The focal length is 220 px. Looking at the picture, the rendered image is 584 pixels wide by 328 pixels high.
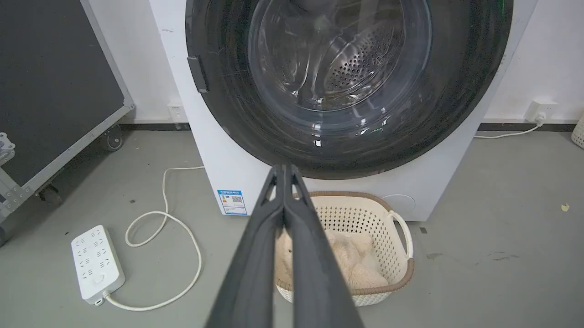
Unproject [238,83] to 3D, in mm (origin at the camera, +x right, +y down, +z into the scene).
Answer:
(-95, -139, 411)

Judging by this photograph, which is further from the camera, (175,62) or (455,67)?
(175,62)

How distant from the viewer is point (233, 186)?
0.60 metres

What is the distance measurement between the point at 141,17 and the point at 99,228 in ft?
2.63

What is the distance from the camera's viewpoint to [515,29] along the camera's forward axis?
0.32 meters

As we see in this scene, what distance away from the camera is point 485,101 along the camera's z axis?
40.1 centimetres

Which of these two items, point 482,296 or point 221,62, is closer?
point 221,62

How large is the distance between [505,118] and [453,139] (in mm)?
842

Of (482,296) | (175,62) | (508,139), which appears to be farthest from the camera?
(508,139)

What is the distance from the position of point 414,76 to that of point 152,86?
1.11 m

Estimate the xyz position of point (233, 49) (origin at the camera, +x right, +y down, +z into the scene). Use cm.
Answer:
(-9.7, -18.9, 38.1)

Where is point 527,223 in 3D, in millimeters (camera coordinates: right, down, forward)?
(717, 197, 637)

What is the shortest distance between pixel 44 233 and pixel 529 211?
1.60 m

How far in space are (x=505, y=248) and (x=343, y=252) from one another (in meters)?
0.49

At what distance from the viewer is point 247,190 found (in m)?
0.61

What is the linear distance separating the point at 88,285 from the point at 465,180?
1202 millimetres

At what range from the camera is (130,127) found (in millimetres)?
1203

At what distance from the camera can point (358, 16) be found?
1.221 ft

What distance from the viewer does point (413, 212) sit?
2.008 ft

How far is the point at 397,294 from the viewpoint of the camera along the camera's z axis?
20.45 inches

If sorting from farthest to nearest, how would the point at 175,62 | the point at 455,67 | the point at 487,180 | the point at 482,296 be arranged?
the point at 487,180, the point at 482,296, the point at 175,62, the point at 455,67

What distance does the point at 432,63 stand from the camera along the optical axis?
364mm

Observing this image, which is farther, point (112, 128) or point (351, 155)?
point (112, 128)
